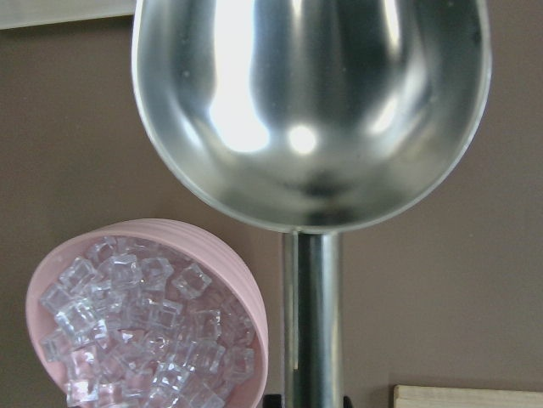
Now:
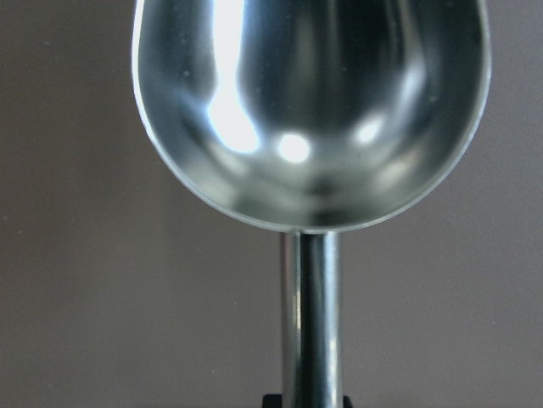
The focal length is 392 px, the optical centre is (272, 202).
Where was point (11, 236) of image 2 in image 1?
hidden
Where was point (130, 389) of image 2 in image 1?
[402, 364]
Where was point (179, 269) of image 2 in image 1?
[445, 297]
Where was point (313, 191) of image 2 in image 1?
moved
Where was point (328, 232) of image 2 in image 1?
moved
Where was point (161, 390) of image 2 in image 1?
[423, 366]
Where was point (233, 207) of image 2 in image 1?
moved
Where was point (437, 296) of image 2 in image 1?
out of view
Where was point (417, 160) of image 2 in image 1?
moved
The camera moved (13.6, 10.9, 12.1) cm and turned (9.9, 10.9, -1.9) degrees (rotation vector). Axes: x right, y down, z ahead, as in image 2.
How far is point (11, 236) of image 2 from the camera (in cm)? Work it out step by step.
In image 1: hidden, so can't triangulate
Estimated depth ≈ 22.4 cm
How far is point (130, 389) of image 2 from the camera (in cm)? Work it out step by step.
In image 1: (402, 364)
Lens distortion: small
Without the rotation = (402, 364) rotated by (-9.9, -10.9, 1.9) degrees = (324, 444)
Disparity in x = 324 − 130 = 194 px
Pixels from centre = 324 − 272 = 52 px
Depth = (focal length × move right − pixels from centre × move ahead) / disparity = (392 × 13.6 − 52 × 12.1) / 194 = (5331.2 − 629.2) / 194 = 4702 / 194 = 24.2 cm
